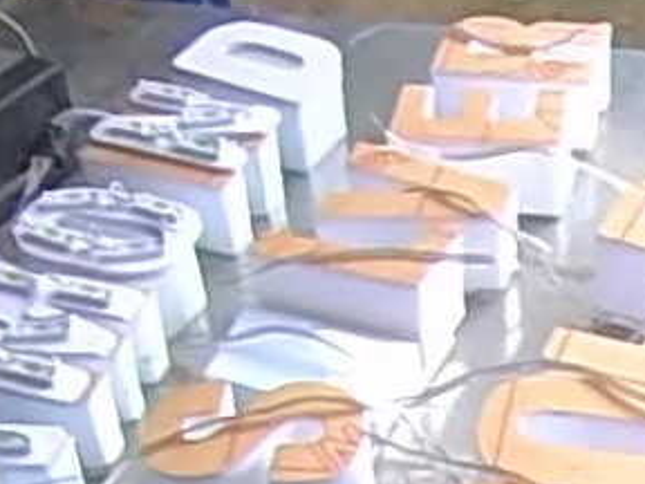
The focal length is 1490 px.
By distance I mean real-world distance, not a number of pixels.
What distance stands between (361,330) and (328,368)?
2.3 centimetres

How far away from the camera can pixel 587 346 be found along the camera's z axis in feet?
1.91

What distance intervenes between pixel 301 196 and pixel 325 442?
23.6cm

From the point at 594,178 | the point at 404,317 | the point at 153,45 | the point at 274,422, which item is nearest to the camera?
the point at 274,422

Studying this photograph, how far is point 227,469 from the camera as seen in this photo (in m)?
0.55

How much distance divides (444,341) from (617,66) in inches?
9.53

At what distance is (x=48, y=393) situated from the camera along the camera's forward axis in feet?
1.96

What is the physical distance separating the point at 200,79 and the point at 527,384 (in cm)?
27.2

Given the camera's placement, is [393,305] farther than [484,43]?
No

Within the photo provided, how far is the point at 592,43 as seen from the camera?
2.478 ft

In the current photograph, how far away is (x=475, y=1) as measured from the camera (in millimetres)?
2401

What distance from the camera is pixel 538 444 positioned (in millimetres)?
545

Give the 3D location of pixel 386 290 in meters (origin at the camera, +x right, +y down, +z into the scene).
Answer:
(0.027, 0.020, 0.628)

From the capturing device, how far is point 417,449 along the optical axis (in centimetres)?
60.2

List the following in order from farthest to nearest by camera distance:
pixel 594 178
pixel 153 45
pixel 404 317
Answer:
1. pixel 153 45
2. pixel 594 178
3. pixel 404 317

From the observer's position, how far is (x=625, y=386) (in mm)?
566

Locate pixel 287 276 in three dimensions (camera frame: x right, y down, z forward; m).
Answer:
(-0.015, 0.015, 0.646)

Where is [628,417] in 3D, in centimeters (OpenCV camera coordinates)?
(11.4, 6.6, 55.6)

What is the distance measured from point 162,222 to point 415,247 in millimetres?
116

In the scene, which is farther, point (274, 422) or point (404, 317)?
point (404, 317)

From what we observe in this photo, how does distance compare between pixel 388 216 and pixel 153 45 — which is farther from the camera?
pixel 153 45

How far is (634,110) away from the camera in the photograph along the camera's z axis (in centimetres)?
78.2

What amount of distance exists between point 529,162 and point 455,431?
0.15m
